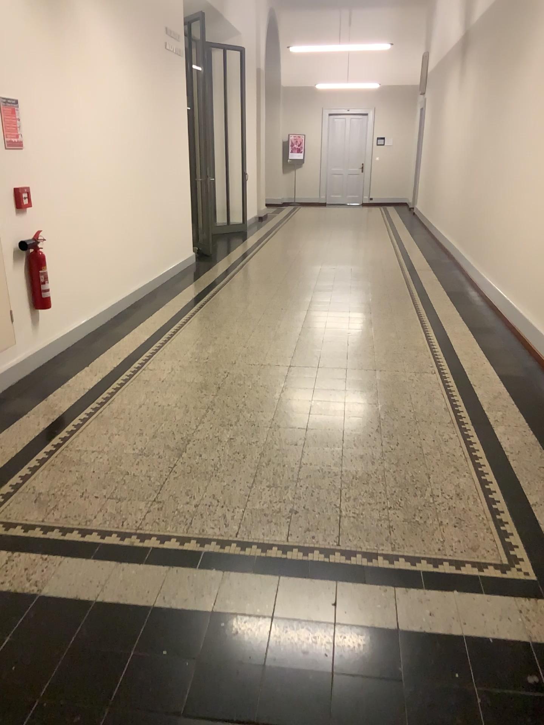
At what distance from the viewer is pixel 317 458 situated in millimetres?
2957

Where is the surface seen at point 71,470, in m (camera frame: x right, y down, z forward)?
(-0.94, 0.55, 2.84)

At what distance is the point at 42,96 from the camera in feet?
13.5

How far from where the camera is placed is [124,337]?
15.9 ft

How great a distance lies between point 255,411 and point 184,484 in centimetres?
86

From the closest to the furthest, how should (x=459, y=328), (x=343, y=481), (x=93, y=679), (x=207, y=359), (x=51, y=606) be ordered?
1. (x=93, y=679)
2. (x=51, y=606)
3. (x=343, y=481)
4. (x=207, y=359)
5. (x=459, y=328)

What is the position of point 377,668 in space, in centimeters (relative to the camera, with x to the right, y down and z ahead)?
(31, 92, 175)

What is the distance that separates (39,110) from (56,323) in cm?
147

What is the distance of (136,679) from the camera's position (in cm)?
171

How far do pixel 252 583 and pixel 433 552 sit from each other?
704mm

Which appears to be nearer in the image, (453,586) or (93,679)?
(93,679)

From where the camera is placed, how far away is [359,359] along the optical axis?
4.30m

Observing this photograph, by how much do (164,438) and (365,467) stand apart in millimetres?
1054

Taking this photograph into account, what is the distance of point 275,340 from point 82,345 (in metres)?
1.49

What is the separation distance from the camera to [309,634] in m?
1.88

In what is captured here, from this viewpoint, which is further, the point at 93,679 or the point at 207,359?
the point at 207,359

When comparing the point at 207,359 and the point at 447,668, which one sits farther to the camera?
the point at 207,359

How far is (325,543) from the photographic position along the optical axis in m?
2.32

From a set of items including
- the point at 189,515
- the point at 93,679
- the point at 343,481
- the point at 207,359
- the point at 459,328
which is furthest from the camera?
the point at 459,328

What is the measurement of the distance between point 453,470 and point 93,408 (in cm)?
204

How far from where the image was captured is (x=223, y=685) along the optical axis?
67.0 inches

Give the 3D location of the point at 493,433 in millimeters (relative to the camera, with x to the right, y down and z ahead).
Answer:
(1189, 422, 3219)

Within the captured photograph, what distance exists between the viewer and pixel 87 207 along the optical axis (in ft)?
15.7
